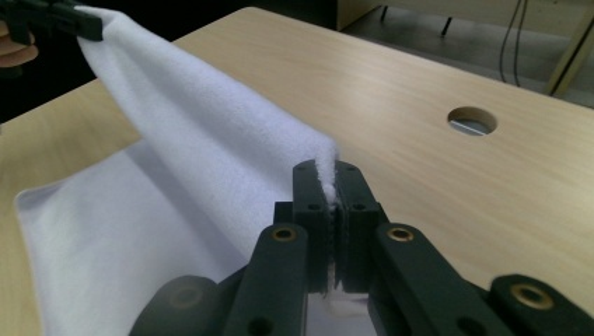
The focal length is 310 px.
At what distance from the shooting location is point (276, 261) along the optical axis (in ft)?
0.201

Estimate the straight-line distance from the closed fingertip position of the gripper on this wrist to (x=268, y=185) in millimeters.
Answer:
51

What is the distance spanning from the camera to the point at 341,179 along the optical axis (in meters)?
0.097

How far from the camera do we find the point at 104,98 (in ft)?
1.648

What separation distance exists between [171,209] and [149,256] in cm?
5.3

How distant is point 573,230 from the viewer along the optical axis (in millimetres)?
239

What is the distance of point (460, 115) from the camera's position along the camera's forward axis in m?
0.355

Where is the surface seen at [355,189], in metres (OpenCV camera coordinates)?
(0.017, 0.006, 0.089)

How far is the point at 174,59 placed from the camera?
22.0 cm

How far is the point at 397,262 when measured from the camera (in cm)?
6.0

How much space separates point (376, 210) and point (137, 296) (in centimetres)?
25.2

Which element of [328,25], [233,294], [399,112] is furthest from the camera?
[328,25]

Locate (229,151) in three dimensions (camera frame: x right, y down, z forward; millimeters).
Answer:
(-39, -9, 178)

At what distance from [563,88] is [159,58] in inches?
61.07

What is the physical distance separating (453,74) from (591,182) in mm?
196

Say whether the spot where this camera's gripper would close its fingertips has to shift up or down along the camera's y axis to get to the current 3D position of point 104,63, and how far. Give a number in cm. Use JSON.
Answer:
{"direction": "up", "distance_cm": 10.4}

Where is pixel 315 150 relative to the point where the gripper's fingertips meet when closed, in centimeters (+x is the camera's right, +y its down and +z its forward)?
(-0.1, -1.4, 1.5)

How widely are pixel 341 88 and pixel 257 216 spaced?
0.300 metres

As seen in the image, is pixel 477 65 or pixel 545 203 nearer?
pixel 545 203

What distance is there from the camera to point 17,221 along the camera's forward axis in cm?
34.3

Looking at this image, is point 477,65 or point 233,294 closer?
point 233,294

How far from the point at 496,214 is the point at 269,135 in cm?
22.1

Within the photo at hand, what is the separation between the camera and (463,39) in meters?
1.613

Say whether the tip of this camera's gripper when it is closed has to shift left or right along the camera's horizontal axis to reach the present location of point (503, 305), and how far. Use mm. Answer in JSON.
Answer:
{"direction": "right", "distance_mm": 27}

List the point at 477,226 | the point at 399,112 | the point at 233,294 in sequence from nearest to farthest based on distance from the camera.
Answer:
1. the point at 233,294
2. the point at 477,226
3. the point at 399,112

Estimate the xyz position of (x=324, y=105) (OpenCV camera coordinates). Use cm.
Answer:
(3.6, -8.0, 39.4)

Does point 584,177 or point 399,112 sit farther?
point 399,112
